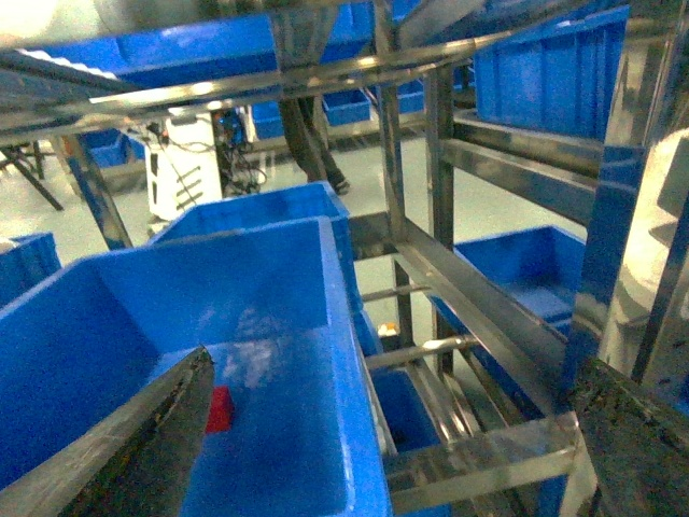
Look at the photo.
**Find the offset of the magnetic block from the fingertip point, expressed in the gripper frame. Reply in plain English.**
Approximately 15.6 centimetres to the left, 29.8 centimetres down and 24.9 centimetres forward.

